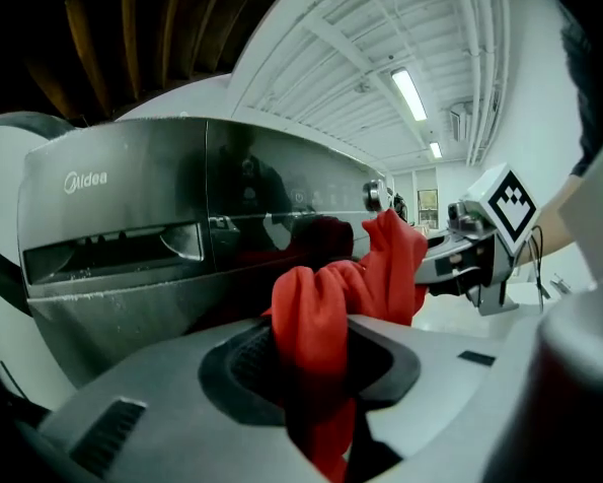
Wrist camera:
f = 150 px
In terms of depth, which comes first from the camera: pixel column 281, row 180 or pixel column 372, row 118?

pixel column 281, row 180

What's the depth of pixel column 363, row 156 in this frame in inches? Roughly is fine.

154 inches

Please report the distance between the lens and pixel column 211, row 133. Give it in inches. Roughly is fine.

4 inches

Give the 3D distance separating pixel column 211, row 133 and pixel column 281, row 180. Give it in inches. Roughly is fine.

3 inches

